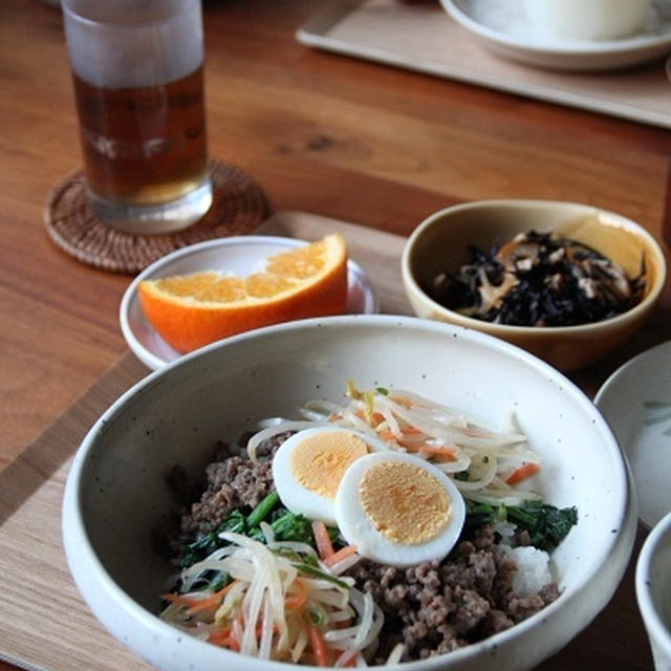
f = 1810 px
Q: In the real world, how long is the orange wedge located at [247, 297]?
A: 3.3 inches.
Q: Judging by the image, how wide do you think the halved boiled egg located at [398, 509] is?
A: 1.7 inches.
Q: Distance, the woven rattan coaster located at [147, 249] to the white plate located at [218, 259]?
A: 1.7 inches.
